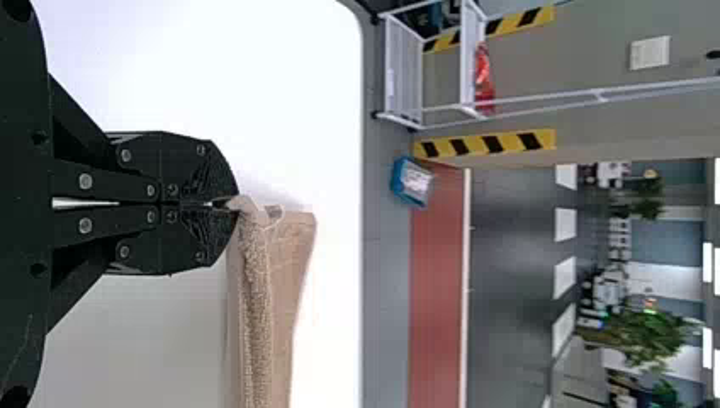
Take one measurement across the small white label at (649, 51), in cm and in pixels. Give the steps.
Physical size ≈ 11.9 cm
Opposite edges: (648, 40), (652, 67)
Apparent size = √((652 - 648)² + (67 - 40)²) = 27 px
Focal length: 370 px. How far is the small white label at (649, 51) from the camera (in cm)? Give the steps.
Depth = focal length · physical size / apparent size = 370 · 11.9 / 27 = 163.1 cm
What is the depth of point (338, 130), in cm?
53.6
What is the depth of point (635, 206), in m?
11.490
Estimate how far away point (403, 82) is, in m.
2.062
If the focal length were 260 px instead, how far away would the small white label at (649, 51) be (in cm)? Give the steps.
Depth = focal length · physical size / apparent size = 260 · 11.9 / 27 = 114.6 cm
